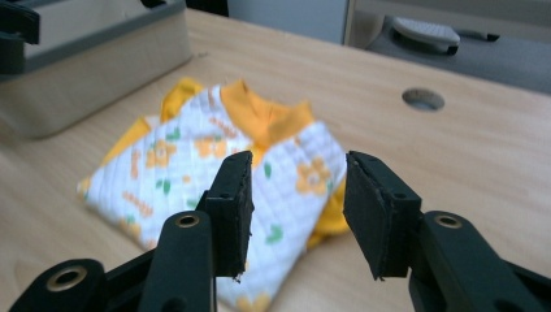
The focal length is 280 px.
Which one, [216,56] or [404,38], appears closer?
[216,56]

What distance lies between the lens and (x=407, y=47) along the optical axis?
1.634 m

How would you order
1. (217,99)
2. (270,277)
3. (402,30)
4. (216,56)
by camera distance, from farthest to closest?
(402,30) → (216,56) → (217,99) → (270,277)

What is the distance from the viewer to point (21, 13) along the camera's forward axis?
197 mm

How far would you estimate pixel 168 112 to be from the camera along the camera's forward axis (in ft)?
1.016

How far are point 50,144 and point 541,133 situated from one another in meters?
0.530

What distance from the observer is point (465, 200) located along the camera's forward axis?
0.787 feet

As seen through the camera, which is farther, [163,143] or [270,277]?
[163,143]

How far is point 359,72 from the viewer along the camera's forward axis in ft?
1.300

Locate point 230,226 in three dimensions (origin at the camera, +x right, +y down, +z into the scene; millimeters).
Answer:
(-11, 18, 71)

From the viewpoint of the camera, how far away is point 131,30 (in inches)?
13.21

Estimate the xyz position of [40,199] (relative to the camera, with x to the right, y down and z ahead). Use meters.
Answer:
(-0.215, 0.040, 0.258)

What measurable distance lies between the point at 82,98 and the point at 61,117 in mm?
31

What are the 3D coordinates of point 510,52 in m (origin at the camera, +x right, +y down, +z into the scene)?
(1.288, -0.565, 1.536)

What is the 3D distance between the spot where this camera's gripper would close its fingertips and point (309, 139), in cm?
11.5

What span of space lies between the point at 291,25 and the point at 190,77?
121.5 centimetres

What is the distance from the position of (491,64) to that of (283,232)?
177.8 cm

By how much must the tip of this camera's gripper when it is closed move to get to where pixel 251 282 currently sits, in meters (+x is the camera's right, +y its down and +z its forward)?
(-0.024, 0.074, 0.066)

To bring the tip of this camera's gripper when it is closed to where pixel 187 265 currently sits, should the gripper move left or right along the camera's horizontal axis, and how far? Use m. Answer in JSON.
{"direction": "left", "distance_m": 0.025}

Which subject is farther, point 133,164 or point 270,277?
point 133,164

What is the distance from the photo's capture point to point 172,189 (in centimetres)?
23.2

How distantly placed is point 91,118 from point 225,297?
0.933 ft

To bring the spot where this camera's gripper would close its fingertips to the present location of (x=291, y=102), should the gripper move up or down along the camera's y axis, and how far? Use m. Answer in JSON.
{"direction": "up", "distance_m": 0.073}

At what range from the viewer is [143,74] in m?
0.379

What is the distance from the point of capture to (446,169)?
26.5 cm

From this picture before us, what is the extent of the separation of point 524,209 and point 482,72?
152.5 centimetres

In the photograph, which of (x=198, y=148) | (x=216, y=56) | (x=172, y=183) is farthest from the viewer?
(x=216, y=56)
